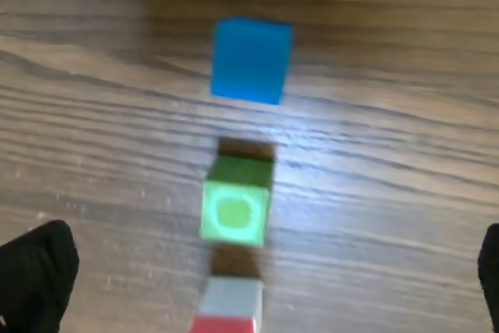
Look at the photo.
What's the distance to the green cube at pixel <237, 209> from the camera position (cm)? Number only.
16.5
To pick up the blue cube at pixel <251, 59>, how wide is it across (cm)? Number only.
2.7
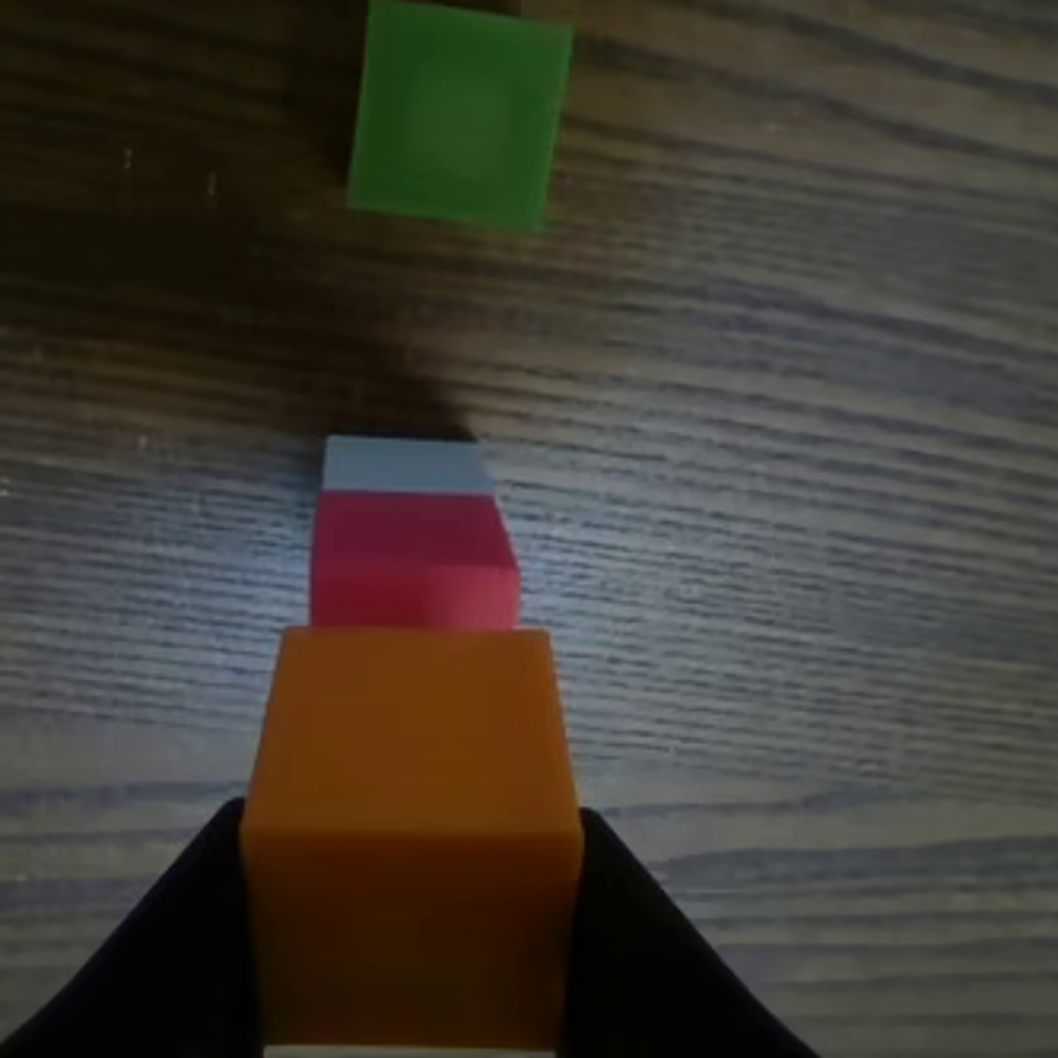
What's the distance to the flat green cube at pixel <462, 109> from the camera position (cm)? Number only.
13.1
To pick up the flat green cube at pixel <462, 109>, how wide is it across (cm)? Number only.
2.6
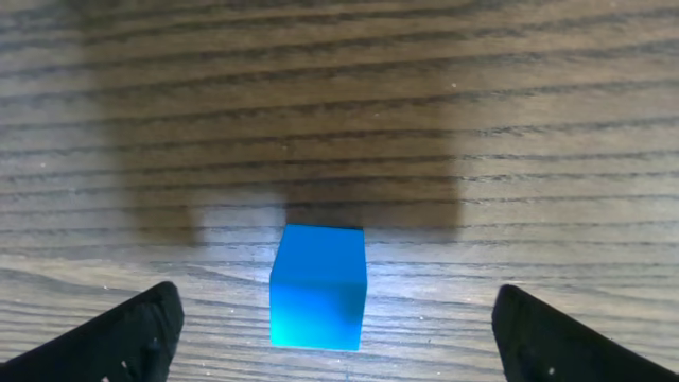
What's the distance to the blue cube from the camera position (cm)? Number only.
9.2
